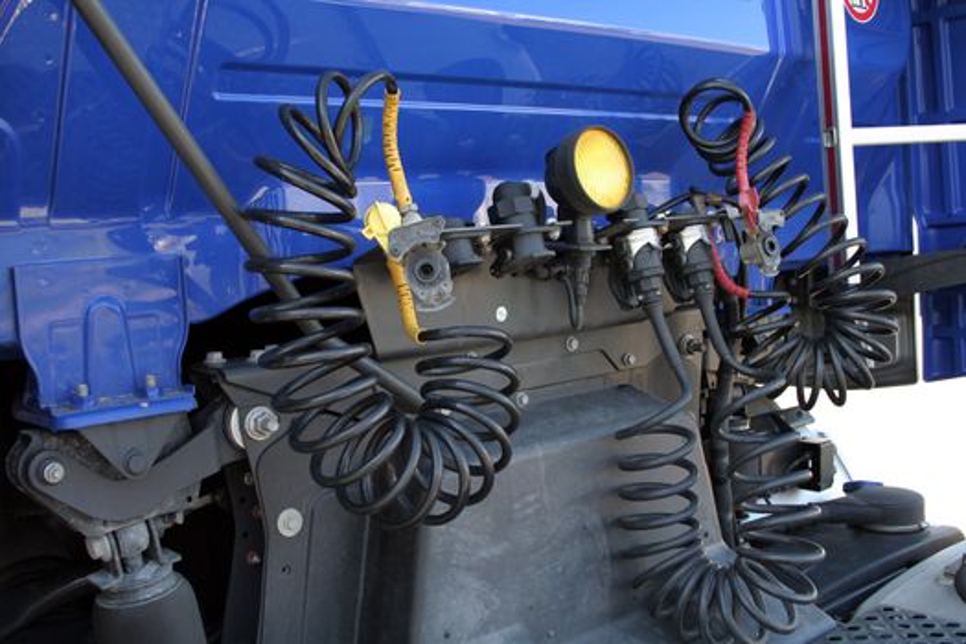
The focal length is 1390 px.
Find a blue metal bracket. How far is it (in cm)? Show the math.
Pixel: (102, 339)
Edge pixels: (26, 420), (179, 258)
Size in pixels = sqrt((179 - 26)^2 + (420 - 258)^2) = 223 px
Real size: about 26.0 cm
Depth = focal length * real size / size in pixels = 1390 * 26.0 / 223 = 162.1 cm
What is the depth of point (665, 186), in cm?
226.6
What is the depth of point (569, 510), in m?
1.90
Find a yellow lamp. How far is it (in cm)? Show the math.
Pixel: (589, 172)
Edge pixels: (554, 197), (626, 146)
Size in pixels = sqrt((626 - 554)^2 + (197 - 146)^2) = 88 px
Real size: about 11.6 cm
Depth = focal length * real size / size in pixels = 1390 * 11.6 / 88 = 183.2 cm
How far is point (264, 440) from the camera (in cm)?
174.9
